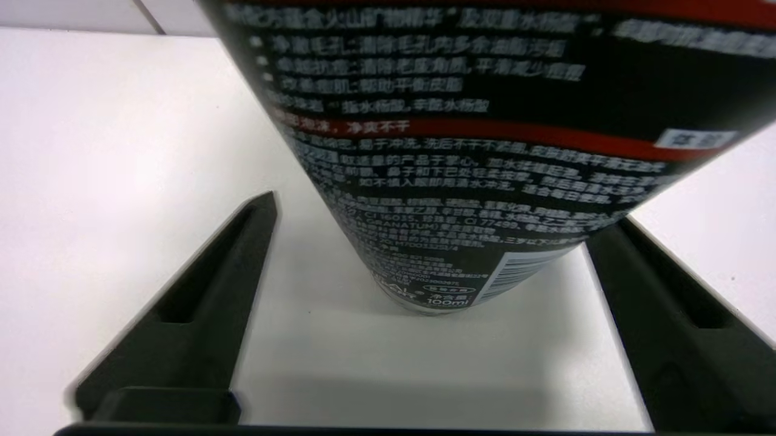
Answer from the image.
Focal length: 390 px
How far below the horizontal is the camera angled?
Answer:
71 degrees
